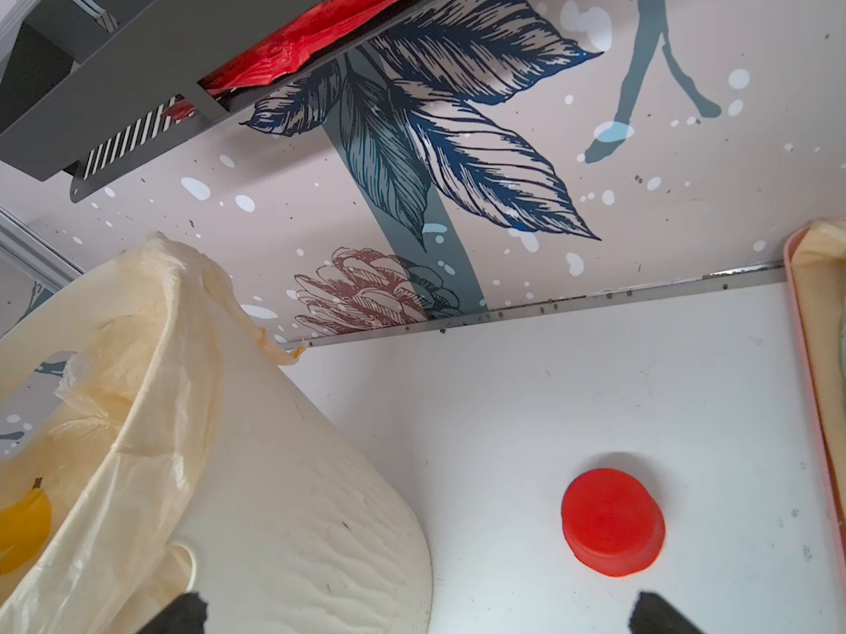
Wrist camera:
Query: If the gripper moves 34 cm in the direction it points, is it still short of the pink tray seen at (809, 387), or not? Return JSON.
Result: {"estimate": false}
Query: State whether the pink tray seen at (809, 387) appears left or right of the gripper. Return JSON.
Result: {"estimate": "right"}
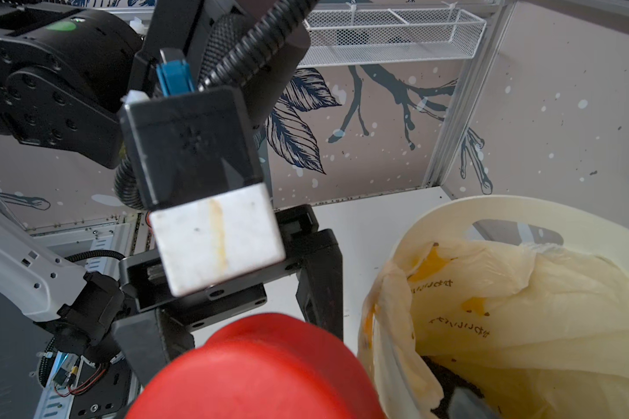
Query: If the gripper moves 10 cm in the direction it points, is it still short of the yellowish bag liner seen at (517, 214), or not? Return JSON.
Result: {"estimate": true}
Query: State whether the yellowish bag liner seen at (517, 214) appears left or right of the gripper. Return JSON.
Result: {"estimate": "right"}
